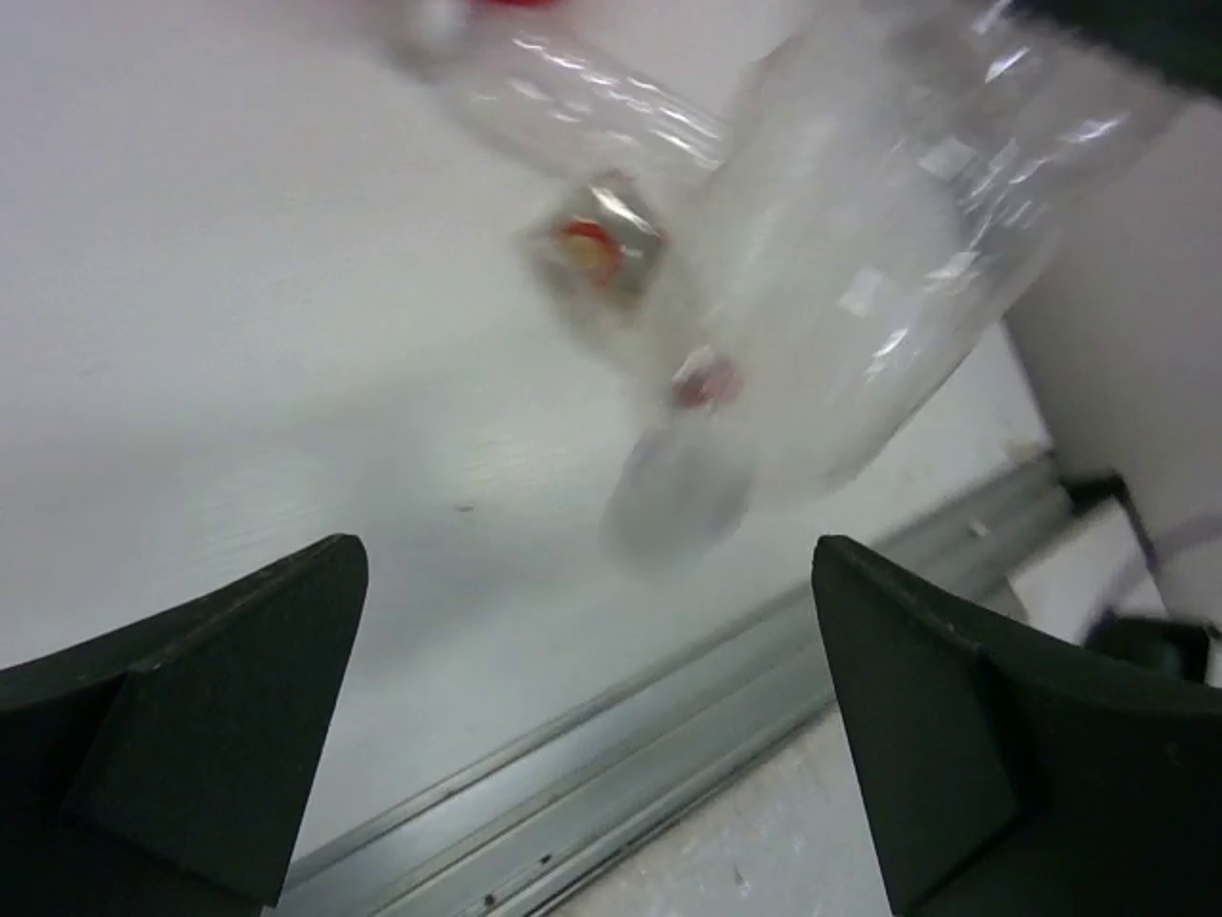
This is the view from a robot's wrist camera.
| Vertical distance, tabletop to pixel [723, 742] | 0 mm |
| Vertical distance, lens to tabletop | 357 mm |
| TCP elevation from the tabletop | 225 mm |
